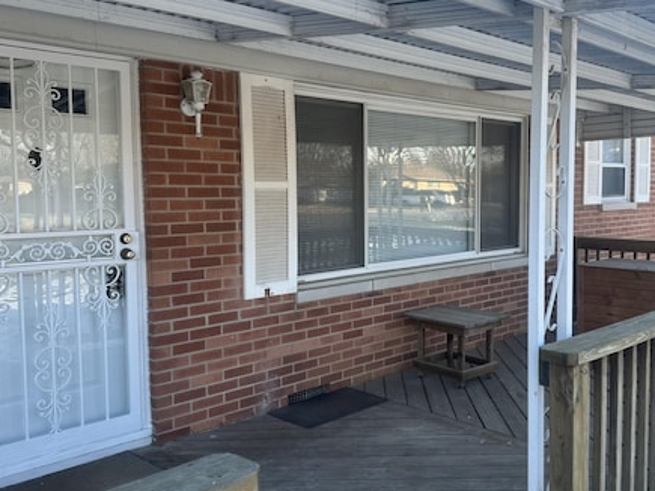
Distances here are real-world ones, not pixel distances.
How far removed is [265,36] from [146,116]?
31.7 inches

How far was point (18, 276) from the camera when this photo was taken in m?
3.64

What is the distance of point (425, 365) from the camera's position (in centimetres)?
545

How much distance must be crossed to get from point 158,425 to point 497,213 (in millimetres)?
3818

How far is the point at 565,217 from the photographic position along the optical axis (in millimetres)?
2700

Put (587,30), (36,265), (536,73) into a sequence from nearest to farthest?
1. (536,73)
2. (587,30)
3. (36,265)

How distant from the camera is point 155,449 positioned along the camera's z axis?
13.4ft

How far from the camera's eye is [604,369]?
260cm

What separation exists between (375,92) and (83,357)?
2694 millimetres

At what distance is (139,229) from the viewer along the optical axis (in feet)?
13.2

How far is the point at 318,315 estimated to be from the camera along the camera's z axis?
16.3ft

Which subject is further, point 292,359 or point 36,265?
point 292,359

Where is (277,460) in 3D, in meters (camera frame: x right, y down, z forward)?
(-0.27, 1.17, 3.90)

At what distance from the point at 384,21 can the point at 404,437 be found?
2394mm

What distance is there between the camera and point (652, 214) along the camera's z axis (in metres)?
9.28

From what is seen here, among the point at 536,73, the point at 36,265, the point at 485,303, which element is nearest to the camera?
the point at 536,73

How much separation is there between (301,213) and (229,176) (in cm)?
76

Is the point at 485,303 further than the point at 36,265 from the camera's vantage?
Yes

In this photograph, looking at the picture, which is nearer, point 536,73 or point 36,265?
point 536,73

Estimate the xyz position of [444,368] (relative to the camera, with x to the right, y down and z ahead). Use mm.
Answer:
(887, 926, 5312)

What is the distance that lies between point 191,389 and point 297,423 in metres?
0.69

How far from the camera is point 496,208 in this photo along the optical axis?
6.61 metres

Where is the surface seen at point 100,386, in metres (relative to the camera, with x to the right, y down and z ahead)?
(-1.24, 0.77, 4.00)
